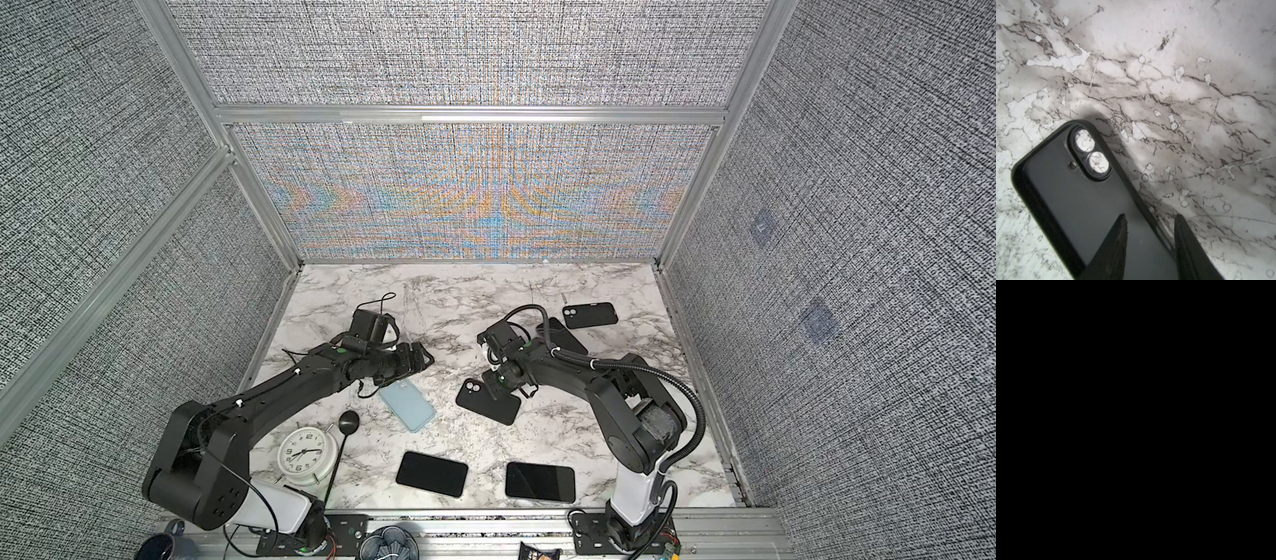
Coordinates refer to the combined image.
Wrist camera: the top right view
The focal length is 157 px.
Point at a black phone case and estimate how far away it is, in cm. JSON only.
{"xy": [1078, 198], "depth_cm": 11.9}
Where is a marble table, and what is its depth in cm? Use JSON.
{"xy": [1249, 97], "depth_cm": 10.2}
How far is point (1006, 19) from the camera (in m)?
0.11
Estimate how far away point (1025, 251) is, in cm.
12.8
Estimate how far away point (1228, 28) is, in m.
0.10
